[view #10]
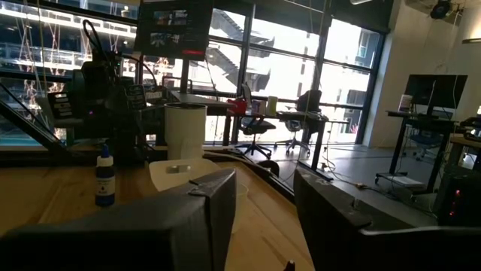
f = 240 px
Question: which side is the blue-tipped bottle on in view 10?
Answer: left

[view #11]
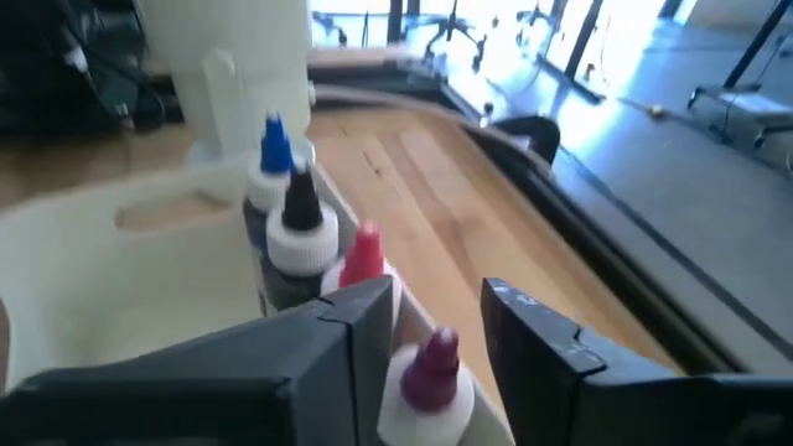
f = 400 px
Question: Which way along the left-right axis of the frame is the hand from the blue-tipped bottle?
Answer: right

